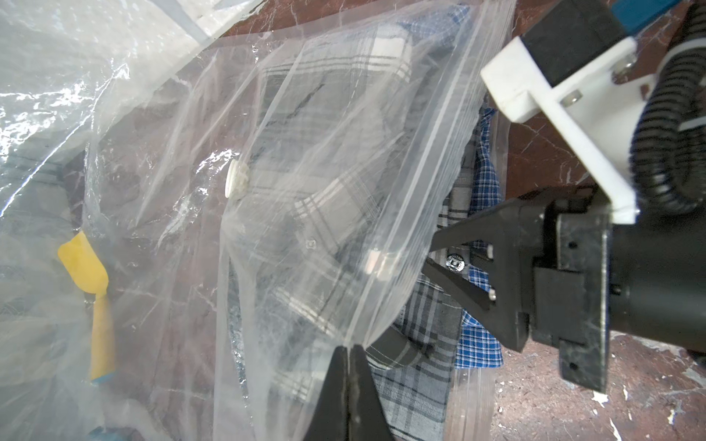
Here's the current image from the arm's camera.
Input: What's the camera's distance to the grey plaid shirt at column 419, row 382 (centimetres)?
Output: About 18.9 cm.
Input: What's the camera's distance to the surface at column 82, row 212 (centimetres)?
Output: About 39.8 cm.
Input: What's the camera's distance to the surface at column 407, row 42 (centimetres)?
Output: About 19.6 cm.
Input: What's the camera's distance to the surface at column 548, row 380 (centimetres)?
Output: About 19.7 cm.
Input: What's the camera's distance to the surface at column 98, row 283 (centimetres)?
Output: About 36.9 cm.
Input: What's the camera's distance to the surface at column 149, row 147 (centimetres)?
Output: About 35.8 cm.
